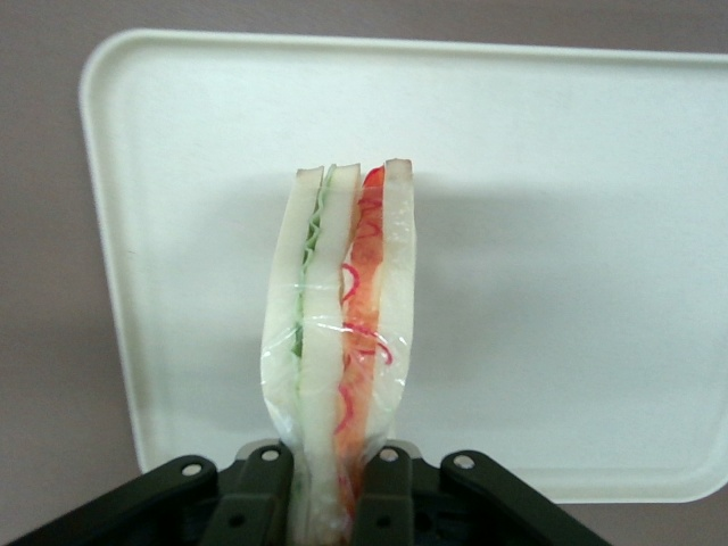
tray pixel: (x=547, y=226)
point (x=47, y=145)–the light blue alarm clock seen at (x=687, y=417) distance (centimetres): Not in frame.
